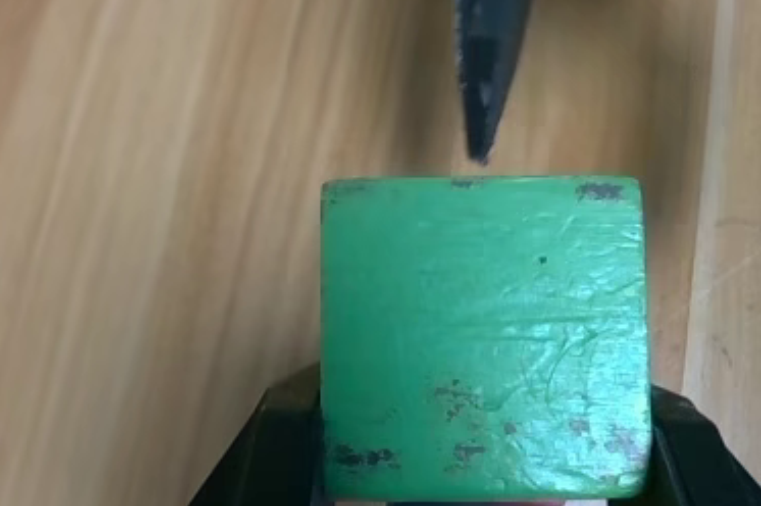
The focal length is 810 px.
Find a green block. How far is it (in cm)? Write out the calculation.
Position in the image: (488, 339)
Endpoints: (322, 340), (646, 336)
Span in pixels = sqrt((646 - 322)**2 + (340 - 336)**2) = 324 px
True span ~ 3.8 cm
Distance = focal length * true span / span in pixels = 810 * 3.8 / 324 = 9.5 cm
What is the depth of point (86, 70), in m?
0.256
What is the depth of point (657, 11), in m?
0.272
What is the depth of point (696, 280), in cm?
25.0
